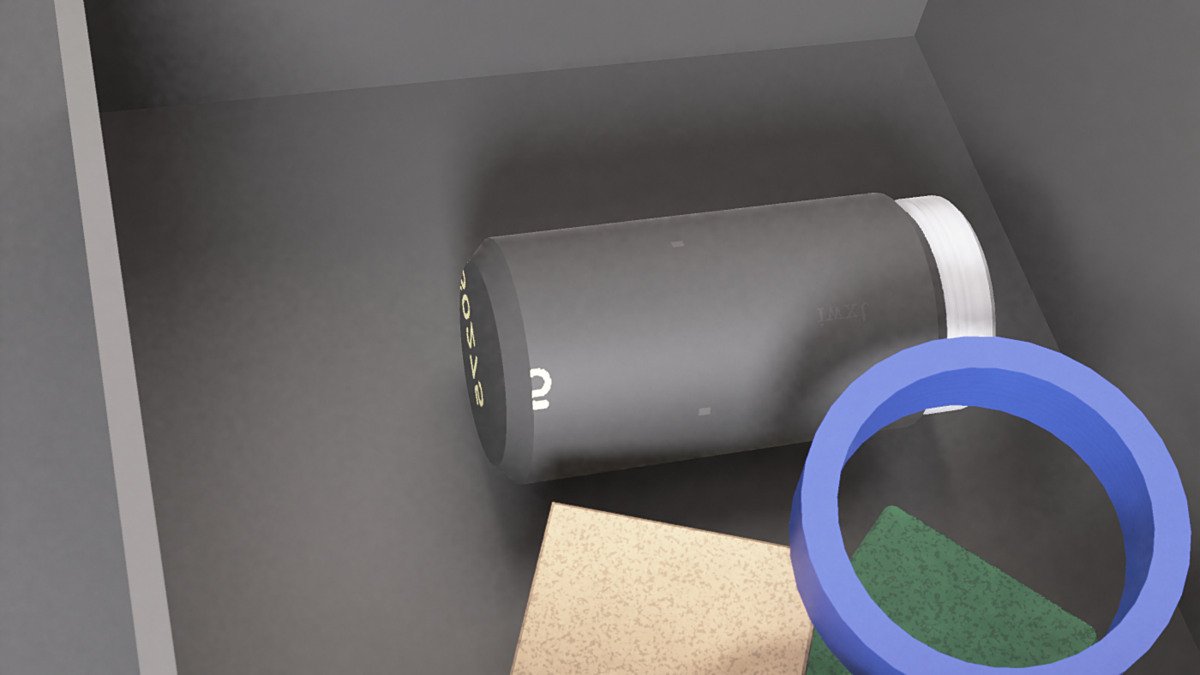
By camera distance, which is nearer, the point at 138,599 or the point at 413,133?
the point at 138,599

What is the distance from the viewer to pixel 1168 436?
552 mm

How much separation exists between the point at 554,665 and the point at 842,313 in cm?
13.0

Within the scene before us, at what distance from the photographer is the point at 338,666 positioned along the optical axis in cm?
51.3

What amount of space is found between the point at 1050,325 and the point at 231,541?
268 mm

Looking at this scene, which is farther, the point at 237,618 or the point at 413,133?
the point at 413,133

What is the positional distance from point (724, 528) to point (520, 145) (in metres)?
0.15

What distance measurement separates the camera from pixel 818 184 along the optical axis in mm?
637

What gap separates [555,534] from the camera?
48.0cm

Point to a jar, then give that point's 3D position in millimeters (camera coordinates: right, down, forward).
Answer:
(705, 327), at (28, -3, 514)

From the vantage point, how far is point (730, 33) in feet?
2.16

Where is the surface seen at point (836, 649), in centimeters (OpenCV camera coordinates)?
(5.7, 7.5, 45.9)

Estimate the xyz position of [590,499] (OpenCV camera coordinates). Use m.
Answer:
(-0.003, 0.047, 0.554)

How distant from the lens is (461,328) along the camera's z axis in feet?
1.83

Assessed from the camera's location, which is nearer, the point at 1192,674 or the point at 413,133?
the point at 1192,674

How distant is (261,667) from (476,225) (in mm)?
166

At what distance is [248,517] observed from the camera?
535mm

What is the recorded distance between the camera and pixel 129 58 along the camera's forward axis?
23.50 inches
